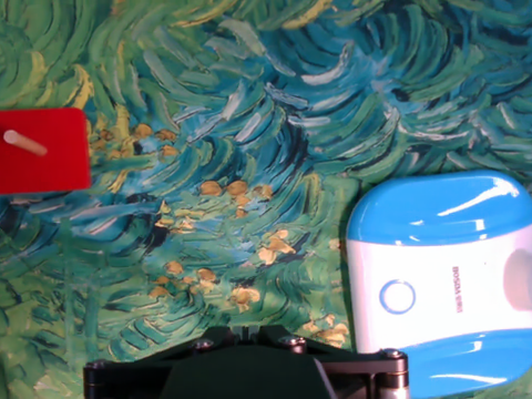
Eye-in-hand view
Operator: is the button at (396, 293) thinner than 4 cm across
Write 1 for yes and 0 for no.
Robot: 1
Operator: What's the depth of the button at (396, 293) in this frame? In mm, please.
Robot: 380 mm
